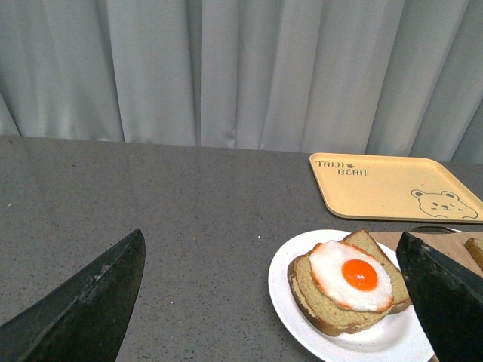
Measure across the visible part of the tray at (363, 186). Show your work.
Actual span ≈ 32.0 cm
Edge pixels: (319, 185), (470, 191)
Span in pixels = √((470 − 319)² + (191 − 185)²) = 151 px
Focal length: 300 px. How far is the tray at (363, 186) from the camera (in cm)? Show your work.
Distance from the camera = focal length × actual span ÷ span in pixels = 300 × 32.0 ÷ 151 = 63.6 cm
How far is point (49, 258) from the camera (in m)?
0.418
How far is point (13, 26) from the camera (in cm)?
60.5
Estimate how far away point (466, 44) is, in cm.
61.2
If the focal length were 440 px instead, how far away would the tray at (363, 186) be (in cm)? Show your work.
Distance from the camera = focal length × actual span ÷ span in pixels = 440 × 32.0 ÷ 151 = 93.2 cm
